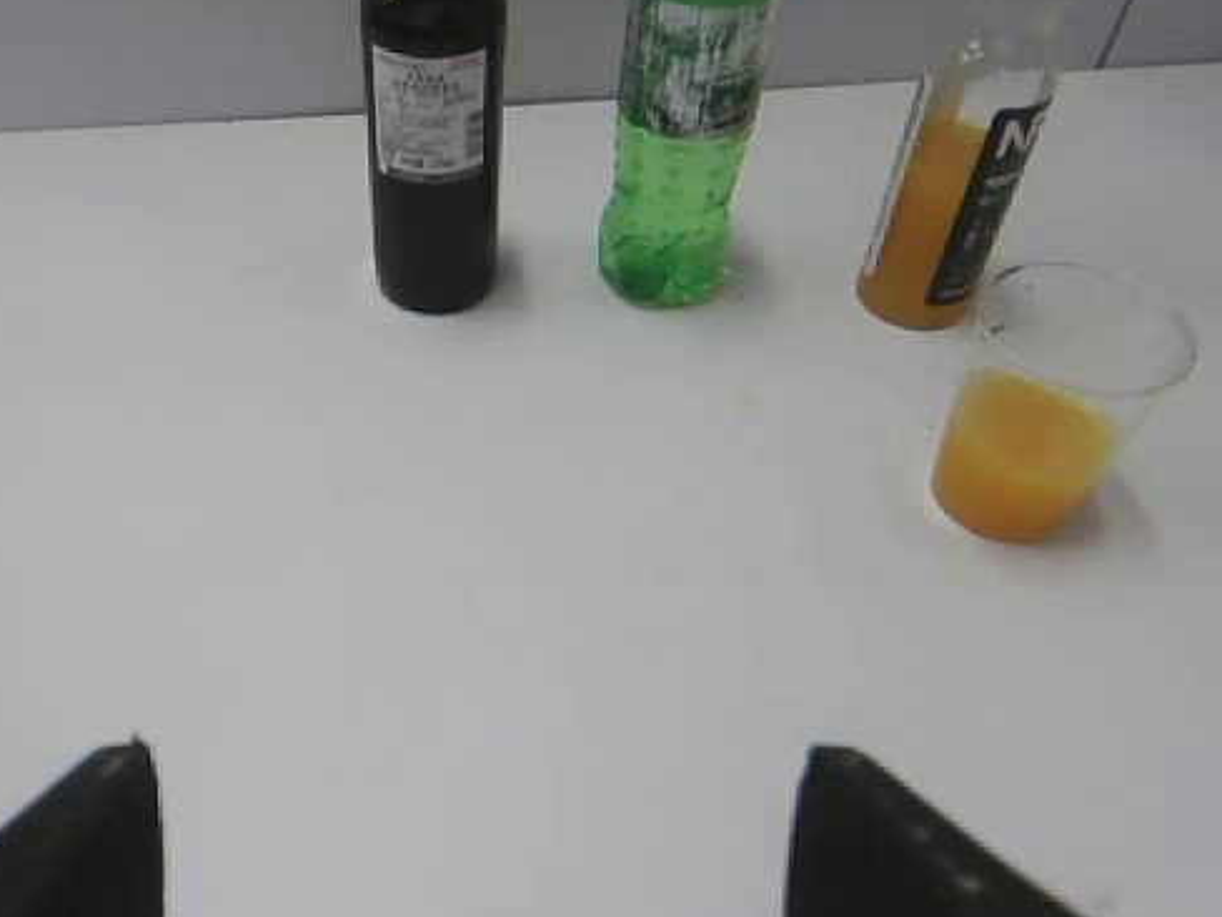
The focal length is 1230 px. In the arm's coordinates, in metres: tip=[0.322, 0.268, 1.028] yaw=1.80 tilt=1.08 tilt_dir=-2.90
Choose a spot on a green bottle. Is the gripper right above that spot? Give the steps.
Green bottle: pixel (687, 121)
Spot straight below the gripper: below the image
Error right in the image ≈ 0.091 m
Error up in the image ≈ 0.399 m
Image right, in the arm's axes = (cos(yaw), sin(yaw)) = (cos(1.80), sin(1.80)) = (-0.227, 0.974)
Image up, in the arm's axes = (-sin(yaw), cos(yaw)) = (-0.974, -0.227)
Move = error right * image right + error up * image up = 0.091 * (-0.227, 0.974) + 0.399 * (-0.974, -0.227) = (-0.409, -0.002) m
Target = tip + move = (0.322, 0.268) + (-0.409, -0.002) = (-0.087, 0.266) m
Length of the move = sqrt((-0.409)^2 + (-0.002)^2) = 0.409 m
Lined up (within 0.02 m)? 0.409 >= 0.02, so no
